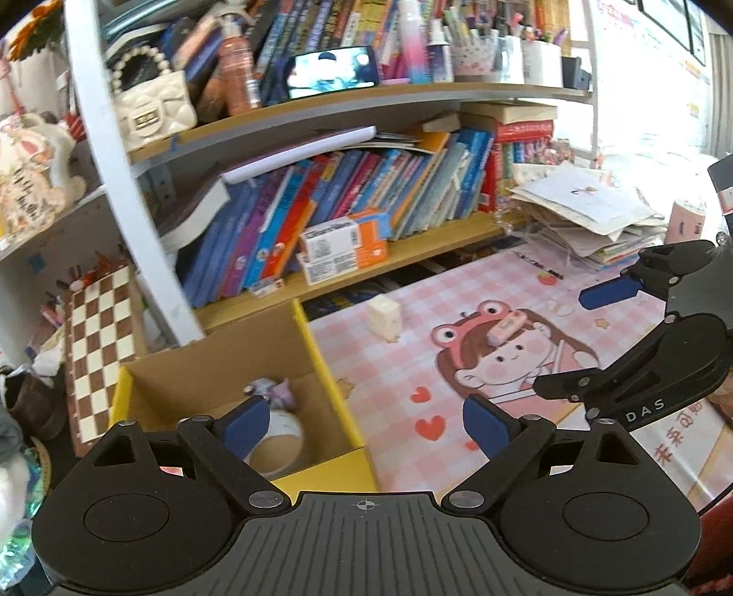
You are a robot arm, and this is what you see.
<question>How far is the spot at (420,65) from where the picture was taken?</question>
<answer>441 mm.</answer>
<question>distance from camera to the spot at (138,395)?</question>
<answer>345 mm.</answer>
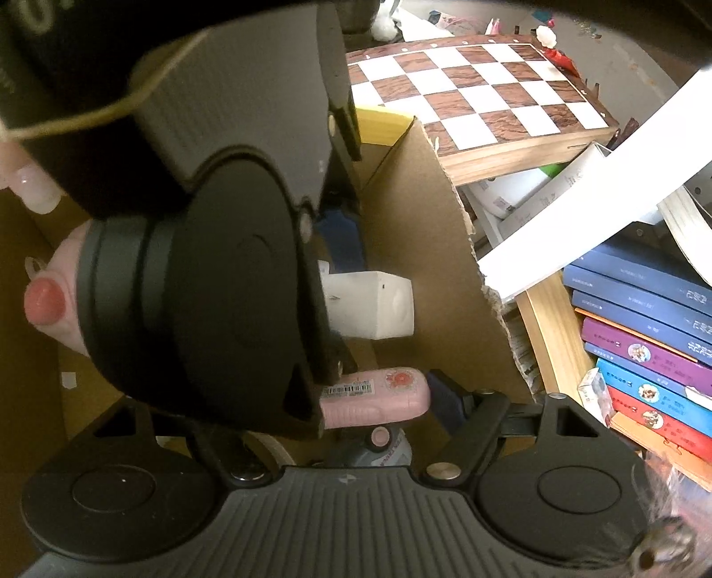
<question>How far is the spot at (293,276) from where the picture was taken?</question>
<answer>67 mm.</answer>
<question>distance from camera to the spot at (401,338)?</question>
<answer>185 mm.</answer>
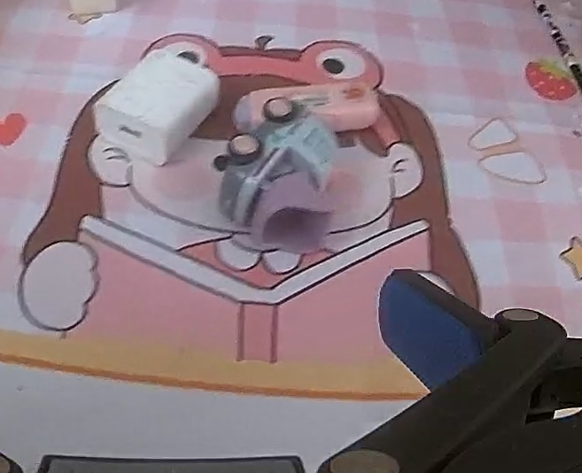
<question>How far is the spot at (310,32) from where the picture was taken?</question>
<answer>402 mm.</answer>
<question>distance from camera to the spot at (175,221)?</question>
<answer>305 mm.</answer>
